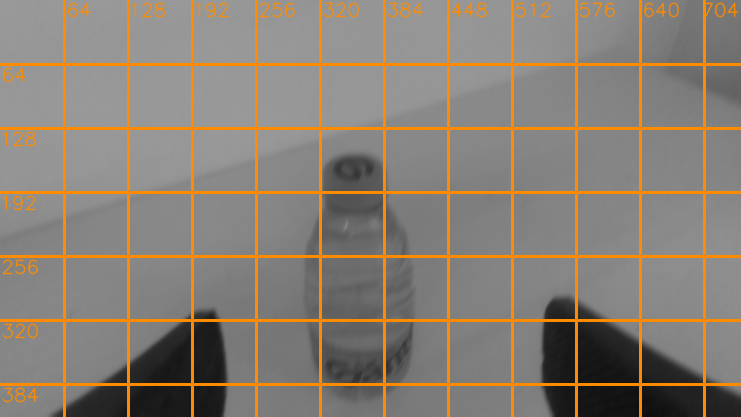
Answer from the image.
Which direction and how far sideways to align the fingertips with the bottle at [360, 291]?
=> left by 0.9 cm
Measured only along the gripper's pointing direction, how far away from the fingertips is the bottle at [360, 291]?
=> about 13.7 cm
